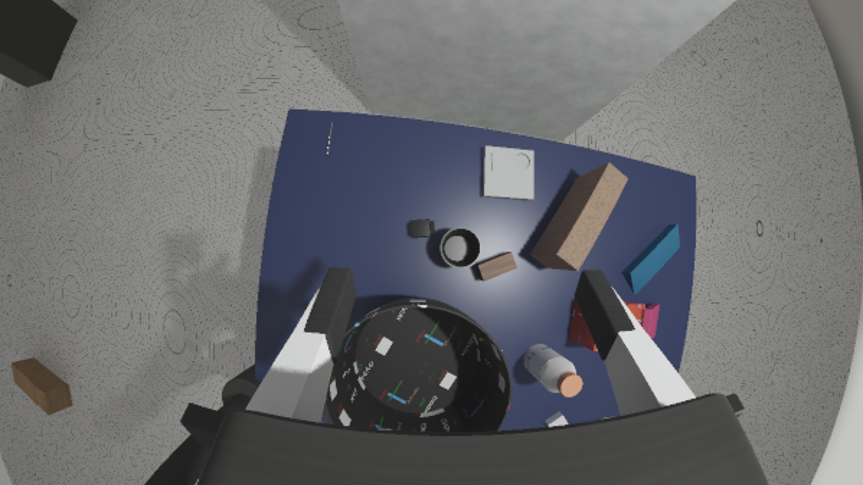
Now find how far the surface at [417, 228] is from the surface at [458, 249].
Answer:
approx. 6.8 centimeters
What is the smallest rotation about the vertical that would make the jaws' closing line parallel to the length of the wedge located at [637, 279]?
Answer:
approx. 36 deg
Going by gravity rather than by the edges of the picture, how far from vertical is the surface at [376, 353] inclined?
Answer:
approx. 90 deg
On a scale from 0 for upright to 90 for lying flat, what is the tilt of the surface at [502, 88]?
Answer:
approx. 0 deg
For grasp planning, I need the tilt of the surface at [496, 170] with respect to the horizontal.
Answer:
approx. 2 deg
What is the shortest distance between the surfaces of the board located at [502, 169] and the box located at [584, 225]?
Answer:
approx. 4.5 centimeters
